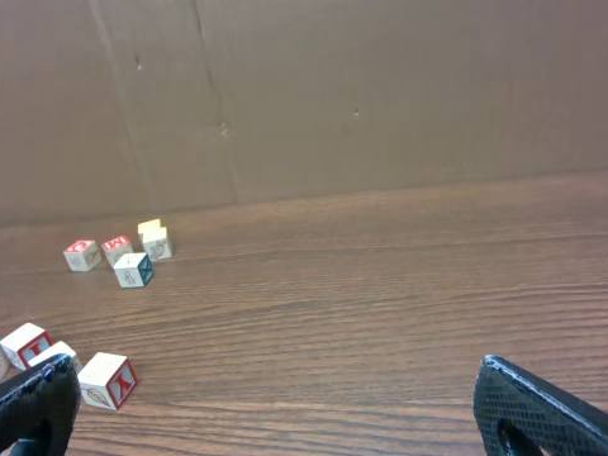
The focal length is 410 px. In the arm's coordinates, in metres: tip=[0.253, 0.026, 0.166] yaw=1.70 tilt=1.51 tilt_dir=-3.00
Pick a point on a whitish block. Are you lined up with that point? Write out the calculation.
Whitish block: at (107, 378)
Spot straight below the gripper: below the image
Gap right in the image ≈ -0.156 m
Gap up in the image ≈ 0.155 m
Image right, in the arm's axes = (cos(yaw), sin(yaw)) = (cos(1.70), sin(1.70)) = (-0.129, 0.992)
Image up, in the arm's axes = (-sin(yaw), cos(yaw)) = (-0.992, -0.129)
Move = gap right · image right + gap up · image up = -0.156 · (-0.129, 0.992) + 0.155 · (-0.992, -0.129) = (-0.134, -0.175) m
New position = tip + move = (0.253, 0.026) + (-0.134, -0.175) = (0.119, -0.149) m
Length of the move = √((-0.134)² + (-0.175)²) = 0.220 m
Lined up (within 0.02 m)? 0.220 ≥ 0.02, so no
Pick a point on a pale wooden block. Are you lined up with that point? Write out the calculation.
Pale wooden block: at (132, 267)
Spot straight below the gripper: below the image
Gap right in the image ≈ -0.191 m
Gap up in the image ≈ 0.322 m
Image right, in the arm's axes = (cos(yaw), sin(yaw)) = (cos(1.70), sin(1.70)) = (-0.129, 0.992)
Image up, in the arm's axes = (-sin(yaw), cos(yaw)) = (-0.992, -0.129)
Move = gap right · image right + gap up · image up = -0.191 · (-0.129, 0.992) + 0.322 · (-0.992, -0.129) = (-0.295, -0.231) m
New position = tip + move = (0.253, 0.026) + (-0.295, -0.231) = (-0.042, -0.205) m
Length of the move = √((-0.295)² + (-0.231)²) = 0.375 m
Lined up (within 0.02 m)? 0.375 ≥ 0.02, so no
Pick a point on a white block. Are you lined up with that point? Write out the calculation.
White block: at (28, 341)
Spot straight below the gripper: below the image
Gap right in the image ≈ -0.254 m
Gap up in the image ≈ 0.210 m
Image right, in the arm's axes = (cos(yaw), sin(yaw)) = (cos(1.70), sin(1.70)) = (-0.129, 0.992)
Image up, in the arm's axes = (-sin(yaw), cos(yaw)) = (-0.992, -0.129)
Move = gap right · image right + gap up · image up = -0.254 · (-0.129, 0.992) + 0.210 · (-0.992, -0.129) = (-0.176, -0.279) m
New position = tip + move = (0.253, 0.026) + (-0.176, -0.279) = (0.077, -0.253) m
Length of the move = √((-0.176)² + (-0.279)²) = 0.330 m
Lined up (within 0.02 m)? 0.330 ≥ 0.02, so no
